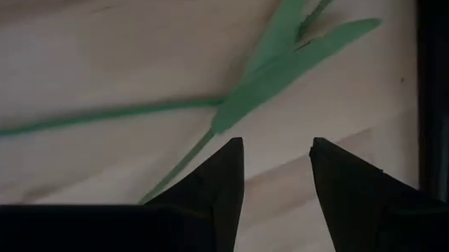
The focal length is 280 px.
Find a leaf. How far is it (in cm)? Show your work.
Location: (253, 94)
Edges: (211, 122), (359, 20)
Span in the image = √((359 - 211)² + (122 - 20)²) = 180 px
Physical span ≈ 10.4 cm
Depth = focal length · physical span / span in the image = 280 · 10.4 / 180 = 16.2 cm
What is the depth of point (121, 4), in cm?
12.4
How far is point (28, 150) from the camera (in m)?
0.144
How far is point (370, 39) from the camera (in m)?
0.163
